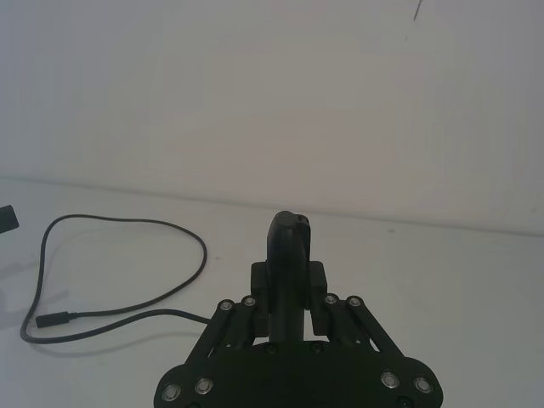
Which has the larger depth value, the spot at pixel 510,381 or the spot at pixel 144,218?
A: the spot at pixel 144,218
B: the spot at pixel 510,381
A
camera-to-spot at pixel 257,65 minus camera-to-spot at pixel 331,303?
A: 61 inches
B: 14 inches
C: 29 inches
D: 126 inches
B
Guess how far the spot at pixel 266,25 is from the lens.
A: 19 inches
B: 8 inches
C: 12 inches
D: 6 inches
A
What depth does the camera see the spot at pixel 359,345 at?
A: 3 inches
B: 5 inches
C: 1 inch
B
Find the distance between the spot at pixel 495,296 and the camera.
A: 25 inches
B: 35 inches
C: 50 inches
D: 17 inches
D
How far is the spot at pixel 359,345 from the spot at pixel 144,218?
A: 19 inches
B: 34 inches
C: 62 inches
D: 11 inches
A
